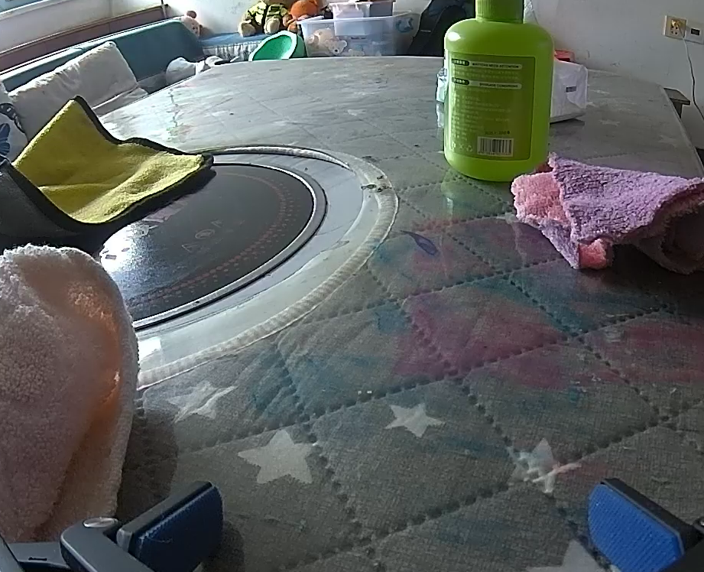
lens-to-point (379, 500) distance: 15.4 centimeters.
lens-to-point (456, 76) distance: 32.8 centimeters.
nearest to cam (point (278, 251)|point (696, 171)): Point (278, 251).
